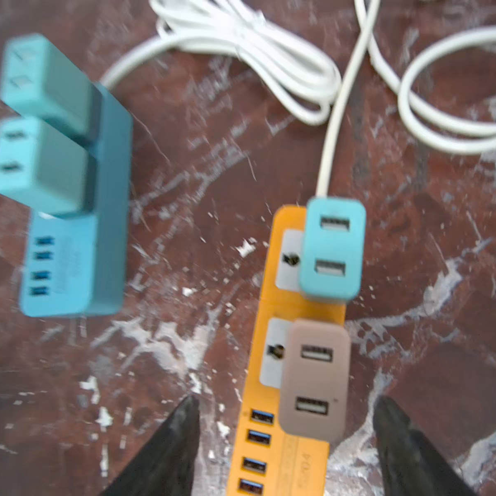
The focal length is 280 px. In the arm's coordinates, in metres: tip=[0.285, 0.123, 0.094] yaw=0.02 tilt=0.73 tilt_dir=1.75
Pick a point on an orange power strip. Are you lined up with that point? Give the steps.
Orange power strip: at (278, 466)
Going straight down, the gripper lands at: (290, 398)
Gap right in the picture: about -0.012 m
Gap up in the picture: about -0.040 m
Picture right, in the arm's axes = (cos(yaw), sin(yaw)) = (cos(0.02), sin(0.02)) = (1.000, 0.020)
Picture up, in the arm's axes = (-sin(yaw), cos(yaw)) = (-0.020, 1.000)
Move = gap right * picture right + gap up * picture up = -0.012 * (1.000, 0.020) + (-0.040) * (-0.020, 1.000) = (-0.011, -0.040) m
Target = tip + move = (0.285, 0.123) + (-0.011, -0.040) = (0.274, 0.083) m
Length of the move = sqrt((-0.011)^2 + (-0.040)^2) = 0.041 m
Lined up (within 0.02 m)? 0.041 >= 0.02, so no
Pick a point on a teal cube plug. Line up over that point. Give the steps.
Teal cube plug: at (38, 166)
Going straight down, the gripper lands at: (290, 398)
Gap right in the picture: about -0.135 m
Gap up in the picture: about 0.102 m
Picture right, in the arm's axes = (cos(yaw), sin(yaw)) = (cos(0.02), sin(0.02)) = (1.000, 0.020)
Picture up, in the arm's axes = (-sin(yaw), cos(yaw)) = (-0.020, 1.000)
Move = gap right * picture right + gap up * picture up = -0.135 * (1.000, 0.020) + 0.102 * (-0.020, 1.000) = (-0.137, 0.099) m
Target = tip + move = (0.285, 0.123) + (-0.137, 0.099) = (0.148, 0.222) m
Length of the move = sqrt((-0.137)^2 + 0.099^2) = 0.169 m
Lined up before the move (within 0.02 m)? 0.169 >= 0.02, so no
